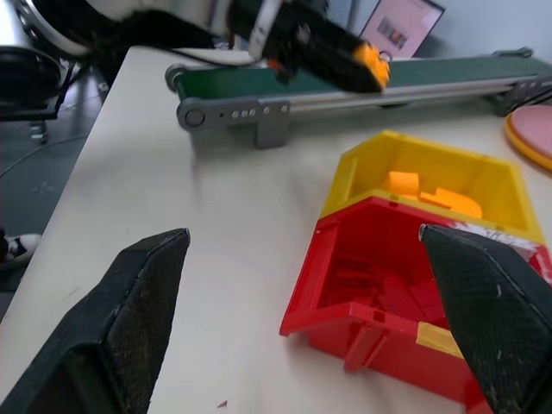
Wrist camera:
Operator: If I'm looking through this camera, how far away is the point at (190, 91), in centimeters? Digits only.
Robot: 41.4
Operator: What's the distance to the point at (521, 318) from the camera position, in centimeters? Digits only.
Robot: 6.2
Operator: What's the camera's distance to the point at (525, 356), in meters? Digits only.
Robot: 0.061
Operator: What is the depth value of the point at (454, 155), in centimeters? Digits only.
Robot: 35.4
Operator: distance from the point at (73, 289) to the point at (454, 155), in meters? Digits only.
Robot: 0.387
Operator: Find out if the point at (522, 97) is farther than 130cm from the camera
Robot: No.
